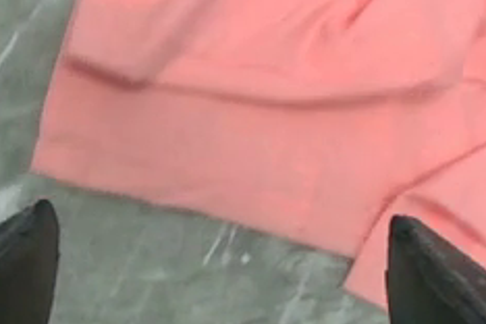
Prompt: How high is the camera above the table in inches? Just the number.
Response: 13.9

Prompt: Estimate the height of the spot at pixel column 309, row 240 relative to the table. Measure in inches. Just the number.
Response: 0.0

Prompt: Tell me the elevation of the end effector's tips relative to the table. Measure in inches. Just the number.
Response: 8.7

